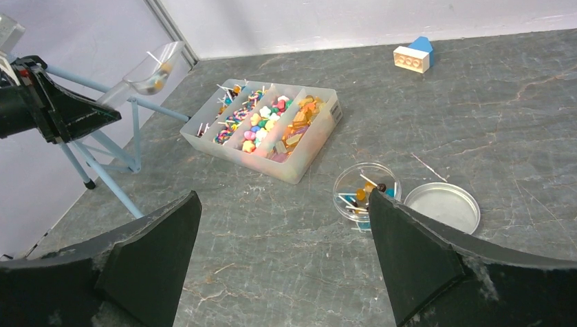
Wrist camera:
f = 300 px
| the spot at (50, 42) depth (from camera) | 68.0 centimetres |
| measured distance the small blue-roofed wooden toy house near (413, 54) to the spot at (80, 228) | 75.3 centimetres |
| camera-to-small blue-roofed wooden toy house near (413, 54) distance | 53.3 centimetres |
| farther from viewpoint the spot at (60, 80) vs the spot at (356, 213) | the spot at (60, 80) |
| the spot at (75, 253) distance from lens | 7.3 centimetres |
